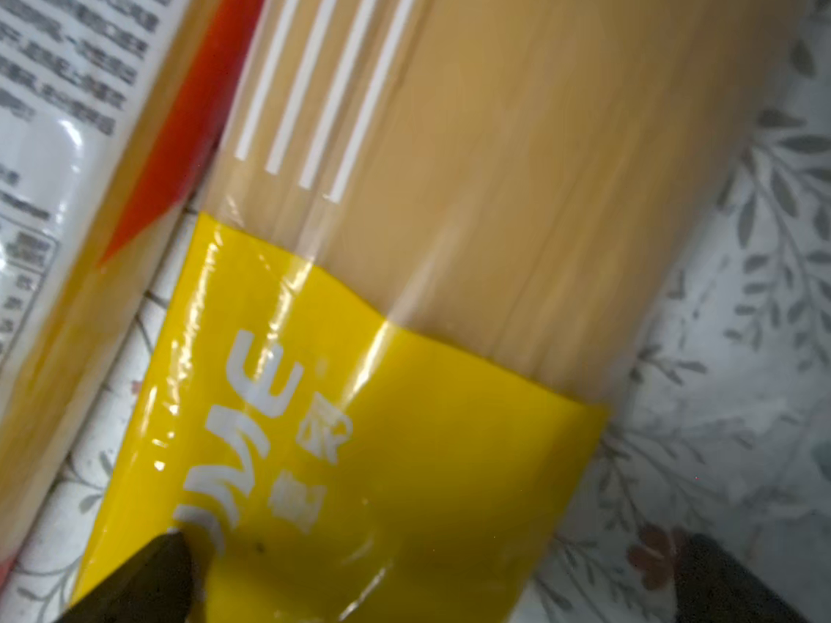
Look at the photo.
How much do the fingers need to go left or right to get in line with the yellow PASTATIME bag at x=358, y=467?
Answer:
left: 0.4 in
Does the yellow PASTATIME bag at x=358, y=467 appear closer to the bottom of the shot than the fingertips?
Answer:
no
